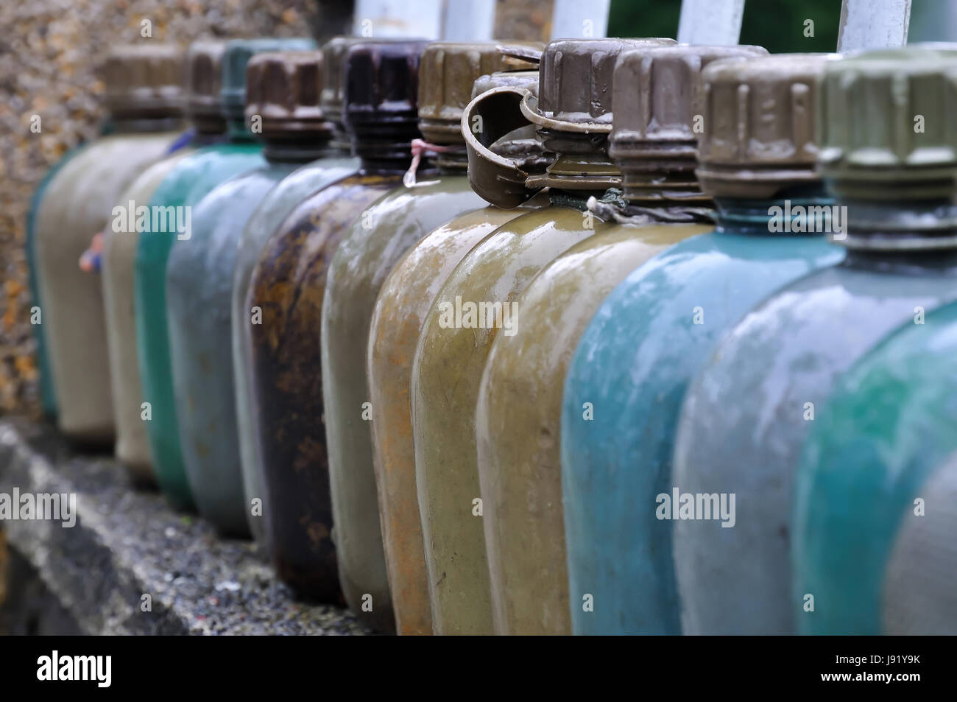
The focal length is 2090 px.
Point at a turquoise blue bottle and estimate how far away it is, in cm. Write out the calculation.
Position in the image: (680, 338)
Edge pixels: (575, 630), (785, 60)
Size in the image = sqrt((785 - 575)^2 + (630 - 60)^2) = 607 px
True size: about 16.9 cm
Distance = focal length * true size / size in the image = 2090 * 16.9 / 607 = 58.2 cm
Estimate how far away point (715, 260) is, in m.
0.582
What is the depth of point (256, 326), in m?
0.813
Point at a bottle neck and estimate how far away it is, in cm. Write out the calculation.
Position in the image: (780, 213)
Edge pixels: (717, 217), (841, 211)
Size in the image = sqrt((841 - 717)^2 + (217 - 211)^2) = 124 px
True size: about 3.5 cm
Distance = focal length * true size / size in the image = 2090 * 3.5 / 124 = 59.0 cm
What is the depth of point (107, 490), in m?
1.063
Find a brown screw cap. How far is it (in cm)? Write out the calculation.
Position in the image: (662, 118)
Edge pixels: (641, 200), (683, 45)
Size in the image = sqrt((683 - 641)^2 + (200 - 45)^2) = 161 px
True size: about 4.8 cm
Distance = focal length * true size / size in the image = 2090 * 4.8 / 161 = 62.3 cm
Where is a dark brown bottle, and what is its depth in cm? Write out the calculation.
Position in the image: (299, 318)
Edge pixels: (280, 571), (366, 45)
Size in the image = sqrt((366 - 280)^2 + (571 - 45)^2) = 533 px
True size: about 20.6 cm
Distance = focal length * true size / size in the image = 2090 * 20.6 / 533 = 80.8 cm
